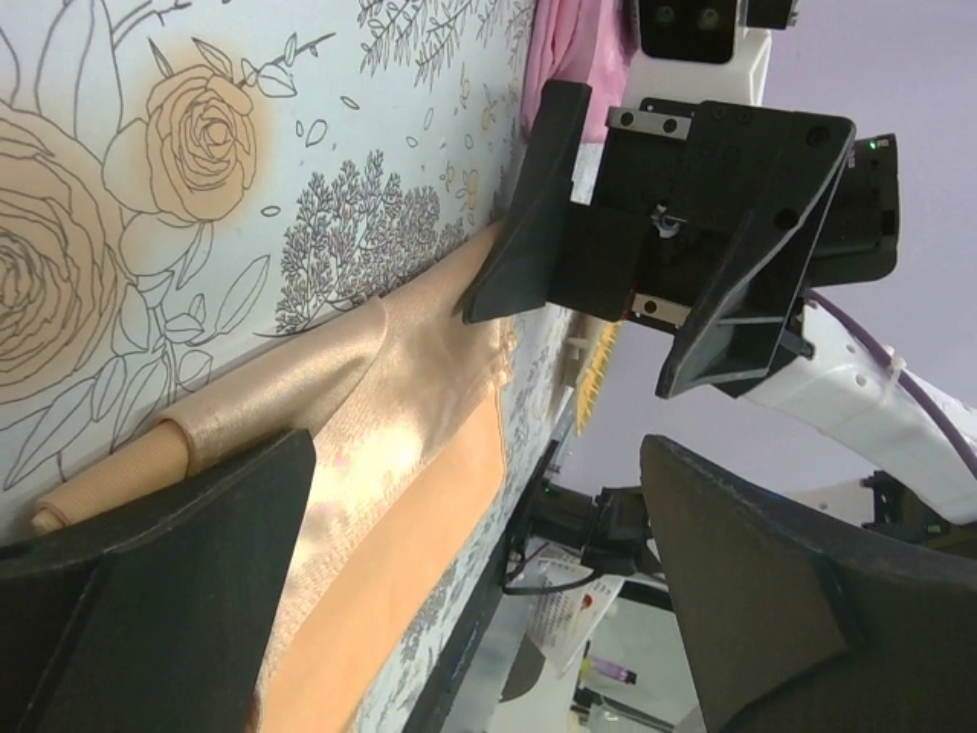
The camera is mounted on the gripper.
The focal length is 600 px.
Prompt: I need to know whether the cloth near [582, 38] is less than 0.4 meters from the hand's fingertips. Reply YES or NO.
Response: YES.

